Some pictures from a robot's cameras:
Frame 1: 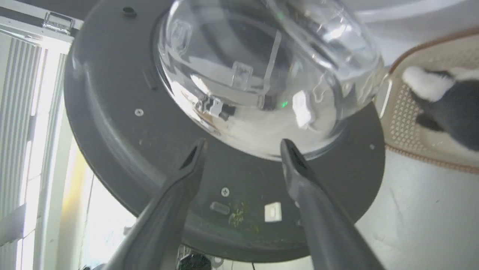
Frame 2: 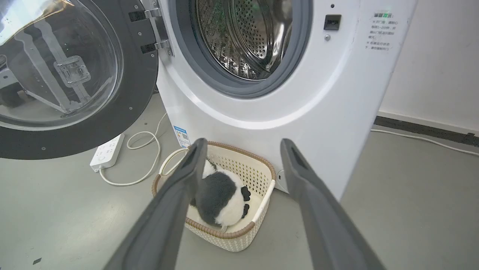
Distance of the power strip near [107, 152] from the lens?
~0.818 m
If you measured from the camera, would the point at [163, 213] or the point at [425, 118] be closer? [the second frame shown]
the point at [163, 213]
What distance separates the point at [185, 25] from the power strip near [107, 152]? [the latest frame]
~0.683 m
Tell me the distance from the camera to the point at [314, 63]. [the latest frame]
~0.326 m
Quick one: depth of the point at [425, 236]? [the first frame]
~0.400 m
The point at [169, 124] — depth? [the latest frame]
~0.997 m
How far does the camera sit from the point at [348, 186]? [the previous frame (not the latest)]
~0.218 m
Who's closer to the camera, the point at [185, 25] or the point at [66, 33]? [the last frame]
the point at [66, 33]
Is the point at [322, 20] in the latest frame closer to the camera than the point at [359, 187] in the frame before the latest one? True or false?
false
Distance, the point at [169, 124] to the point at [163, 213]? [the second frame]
~0.996 m
